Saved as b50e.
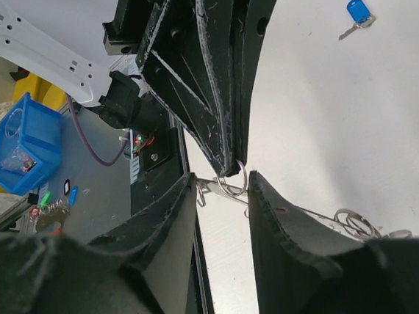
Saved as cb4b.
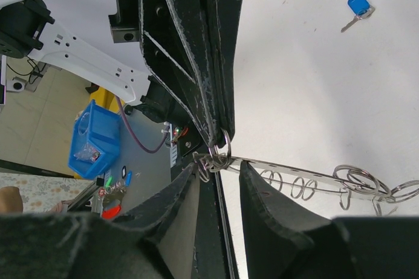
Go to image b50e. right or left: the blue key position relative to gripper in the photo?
right
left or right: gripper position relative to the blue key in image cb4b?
left
